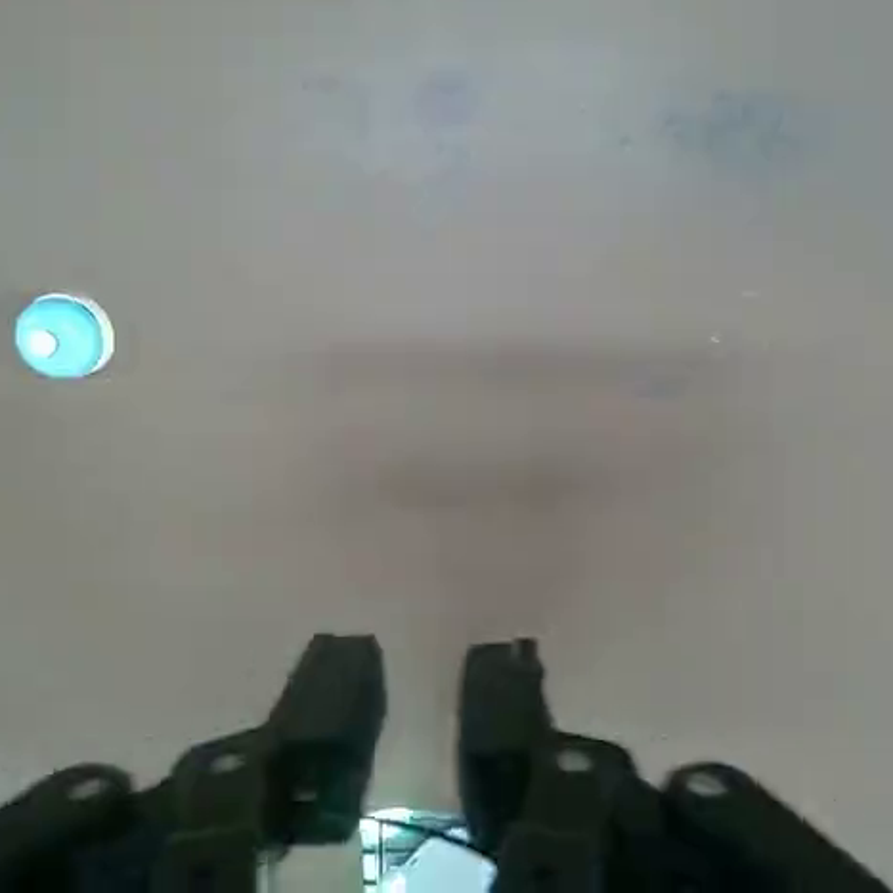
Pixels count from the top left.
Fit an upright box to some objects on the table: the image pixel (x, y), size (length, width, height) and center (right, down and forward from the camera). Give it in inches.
1. light blue bottle cap: [62, 335], [2.3, 2.1, 1.5], [-11.0, -3.2, 21.5] in

